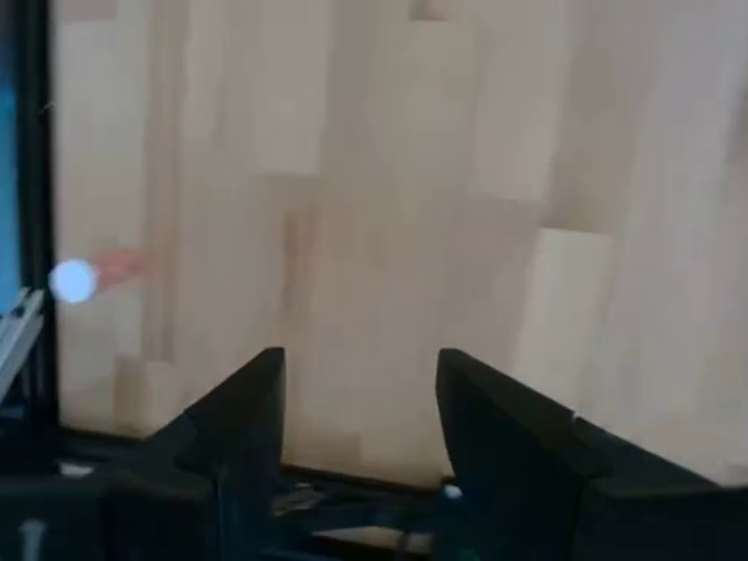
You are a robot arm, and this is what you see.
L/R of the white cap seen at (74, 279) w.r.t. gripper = left
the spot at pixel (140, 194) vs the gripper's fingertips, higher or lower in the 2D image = higher
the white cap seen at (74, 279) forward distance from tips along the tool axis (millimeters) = 184
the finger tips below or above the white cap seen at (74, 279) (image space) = below
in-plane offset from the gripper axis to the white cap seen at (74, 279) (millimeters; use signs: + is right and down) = [-159, 53]
